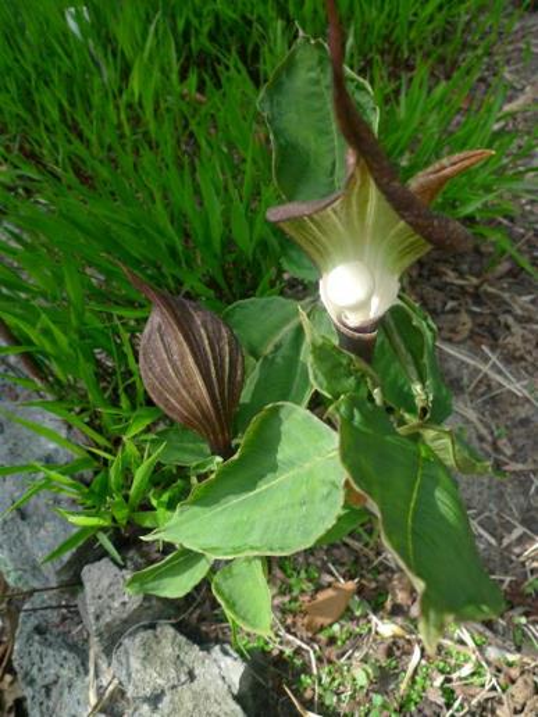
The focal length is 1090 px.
Looking at the picture, what's the actual width of the gray rock near <116, 605> in cm?
6.2 centimeters
Is the breadth of the white spadix smaller than 1.1 centimeters? Return a boolean.
false
Farther one, the green leaf near <419, 518> or the gray rock near <116, 605>?
the gray rock
Can you tell how far the stone near <52, 656> is from the camera in cm?
72.9 centimeters
Depth estimate for the white spadix, please. Measure in cm.
57.6 centimeters
